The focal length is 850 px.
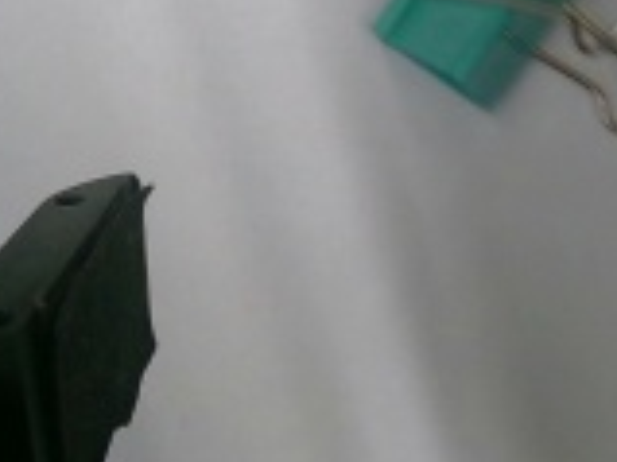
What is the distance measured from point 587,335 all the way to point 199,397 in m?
0.083

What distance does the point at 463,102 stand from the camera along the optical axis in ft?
0.567

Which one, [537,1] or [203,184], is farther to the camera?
[203,184]

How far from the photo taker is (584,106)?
0.558ft

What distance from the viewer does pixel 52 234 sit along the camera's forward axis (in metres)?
0.087

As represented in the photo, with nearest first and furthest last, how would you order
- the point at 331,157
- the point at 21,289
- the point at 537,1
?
the point at 21,289 < the point at 537,1 < the point at 331,157

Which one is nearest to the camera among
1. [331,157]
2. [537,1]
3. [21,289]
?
[21,289]

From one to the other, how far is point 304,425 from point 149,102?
77 millimetres

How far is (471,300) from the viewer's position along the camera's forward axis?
0.176m

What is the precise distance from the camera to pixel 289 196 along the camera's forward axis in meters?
0.179

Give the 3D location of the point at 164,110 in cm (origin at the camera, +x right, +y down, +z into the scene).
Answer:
(-3.0, -2.6, 18.0)

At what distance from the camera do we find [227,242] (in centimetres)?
18.1

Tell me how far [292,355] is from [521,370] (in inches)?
1.90

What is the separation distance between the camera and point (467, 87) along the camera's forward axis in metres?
0.156

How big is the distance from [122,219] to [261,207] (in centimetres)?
8.4

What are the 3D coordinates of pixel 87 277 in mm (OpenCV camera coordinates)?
(-22, 4, 83)

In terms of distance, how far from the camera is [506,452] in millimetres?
178

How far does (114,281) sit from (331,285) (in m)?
0.091

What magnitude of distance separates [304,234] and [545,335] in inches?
2.14

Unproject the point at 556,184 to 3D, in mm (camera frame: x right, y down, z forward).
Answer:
(51, -10, 172)

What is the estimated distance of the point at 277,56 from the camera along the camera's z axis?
17.7 centimetres

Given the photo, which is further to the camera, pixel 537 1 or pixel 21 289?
pixel 537 1

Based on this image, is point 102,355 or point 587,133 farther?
point 587,133
